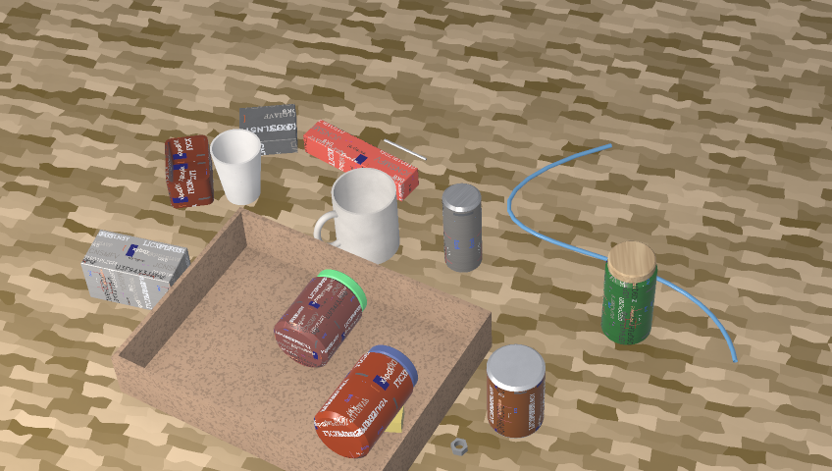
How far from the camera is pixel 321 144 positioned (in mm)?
2428

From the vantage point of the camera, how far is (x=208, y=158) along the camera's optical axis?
239.6 centimetres

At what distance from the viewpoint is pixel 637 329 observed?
2.172 m

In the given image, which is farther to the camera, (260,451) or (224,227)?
(224,227)

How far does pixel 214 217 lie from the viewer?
2388 millimetres

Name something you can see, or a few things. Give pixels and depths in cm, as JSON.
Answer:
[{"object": "box", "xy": [358, 155], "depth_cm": 240.8}]

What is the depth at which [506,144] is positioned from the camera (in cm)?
246.2

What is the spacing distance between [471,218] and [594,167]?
29.3 cm

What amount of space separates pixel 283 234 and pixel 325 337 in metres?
0.200

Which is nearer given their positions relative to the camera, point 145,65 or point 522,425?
point 522,425

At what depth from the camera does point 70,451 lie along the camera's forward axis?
6.969 ft

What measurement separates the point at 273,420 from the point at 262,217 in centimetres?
30.3

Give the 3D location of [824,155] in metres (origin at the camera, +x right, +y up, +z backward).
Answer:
(0.604, 0.118, -2.421)

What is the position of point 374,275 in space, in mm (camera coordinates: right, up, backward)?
(-57, -54, -2227)

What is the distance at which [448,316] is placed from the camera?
220.1 cm

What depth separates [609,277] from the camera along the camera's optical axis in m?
2.119

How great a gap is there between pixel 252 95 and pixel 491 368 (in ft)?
2.379

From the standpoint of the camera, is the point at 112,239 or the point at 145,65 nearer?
the point at 112,239
